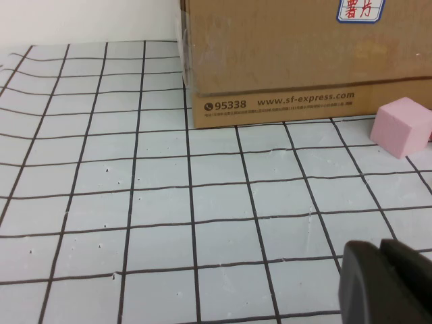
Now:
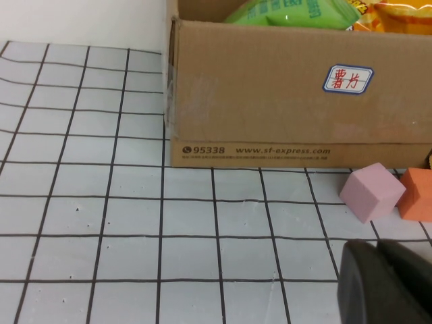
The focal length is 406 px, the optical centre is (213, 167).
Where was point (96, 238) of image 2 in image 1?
[128, 192]
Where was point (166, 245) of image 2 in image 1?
[197, 193]
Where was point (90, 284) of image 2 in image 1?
[124, 230]
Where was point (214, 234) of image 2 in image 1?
[244, 180]
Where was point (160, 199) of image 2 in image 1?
[187, 156]
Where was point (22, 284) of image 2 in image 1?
[58, 236]
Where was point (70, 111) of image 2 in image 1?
[93, 94]
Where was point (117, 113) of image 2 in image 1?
[138, 91]
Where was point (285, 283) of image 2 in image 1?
[323, 215]
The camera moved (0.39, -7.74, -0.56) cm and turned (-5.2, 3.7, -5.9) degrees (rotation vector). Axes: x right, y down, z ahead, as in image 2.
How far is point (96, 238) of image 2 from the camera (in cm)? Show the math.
Match in image 1: (128, 192)
Lens distortion: small
Without the rotation = (128, 192) rotated by (5.2, -3.7, 5.9) degrees = (100, 145)
Disparity in y = 145 - 238 = -93 px
Pixels from centre = 145 - 167 = -22 px
Depth = (focal length * move down - pixels from centre * move ahead) / disparity = (406 * (-7.74) - (-22) * (-0.56)) / (-93) = (-3142.44 - 12.32) / (-93) = -3154.76 / (-93) = 33.9 cm
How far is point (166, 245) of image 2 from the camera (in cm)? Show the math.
Match in image 1: (197, 193)
Lens distortion: small
Without the rotation = (197, 193) rotated by (5.2, -3.7, 5.9) degrees = (170, 153)
Disparity in y = 153 - 245 = -92 px
Pixels from centre = 153 - 167 = -14 px
Depth = (focal length * move down - pixels from centre * move ahead) / disparity = (406 * (-7.74) - (-14) * (-0.56)) / (-92) = (-3142.44 - 7.84) / (-92) = -3150.28 / (-92) = 34.2 cm
